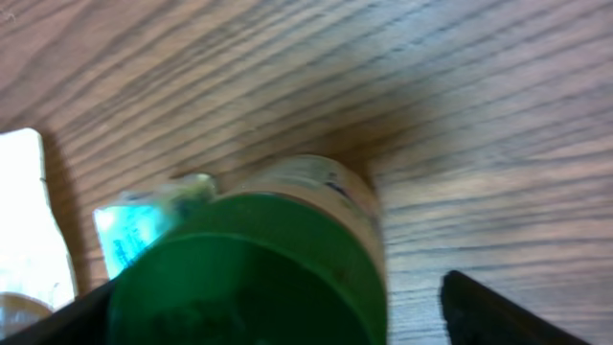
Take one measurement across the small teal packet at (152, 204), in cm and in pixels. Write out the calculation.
Actual size ~ 5.0 cm
Edges: (102, 246), (190, 174)
Size in pixels = sqrt((190 - 102)**2 + (246 - 174)**2) = 114 px
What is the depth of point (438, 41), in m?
0.118
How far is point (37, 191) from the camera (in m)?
0.153
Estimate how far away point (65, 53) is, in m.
0.153
